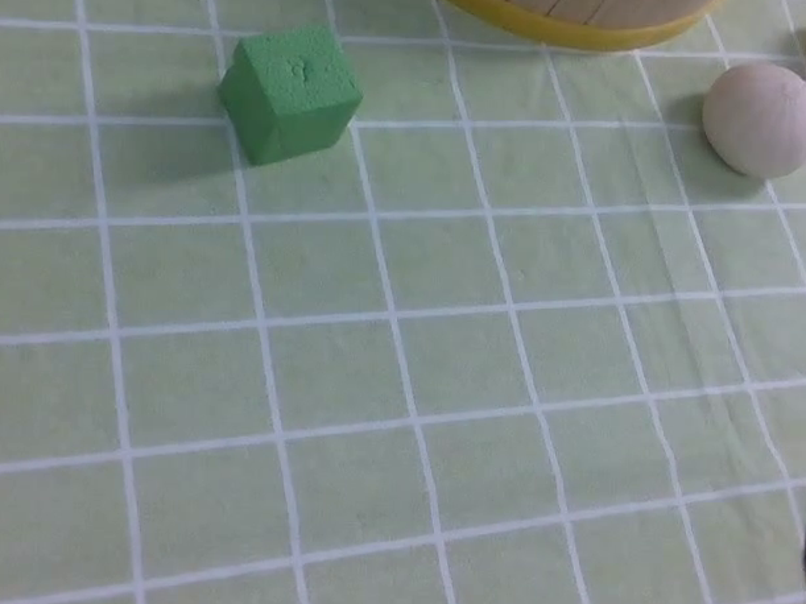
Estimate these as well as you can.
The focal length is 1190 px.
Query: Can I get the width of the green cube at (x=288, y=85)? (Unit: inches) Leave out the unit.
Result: 1.9
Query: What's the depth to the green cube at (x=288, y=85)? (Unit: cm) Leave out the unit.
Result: 41.0
